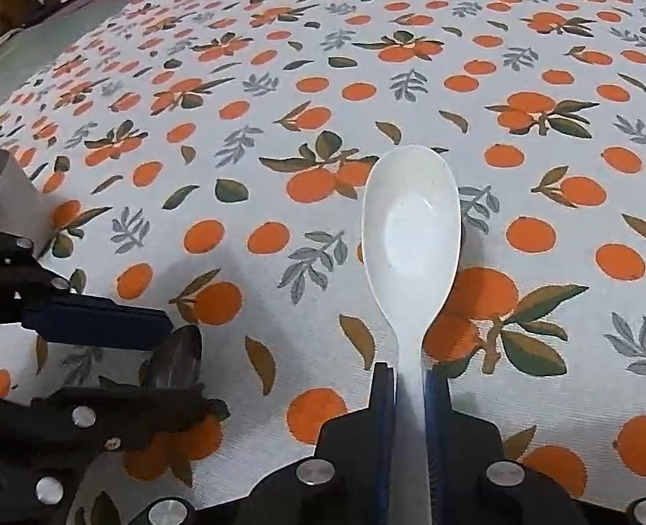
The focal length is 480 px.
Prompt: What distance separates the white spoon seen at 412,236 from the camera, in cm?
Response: The white spoon seen at 412,236 sits about 15 cm away.

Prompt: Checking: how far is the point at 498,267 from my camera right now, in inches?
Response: Its depth is about 7 in.

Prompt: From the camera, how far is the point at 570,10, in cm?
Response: Around 32 cm.

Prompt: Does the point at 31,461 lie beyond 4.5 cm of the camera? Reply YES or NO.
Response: YES

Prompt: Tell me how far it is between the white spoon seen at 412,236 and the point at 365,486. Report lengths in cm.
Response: About 9 cm, straight-line.

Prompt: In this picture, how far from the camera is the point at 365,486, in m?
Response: Around 0.08 m.

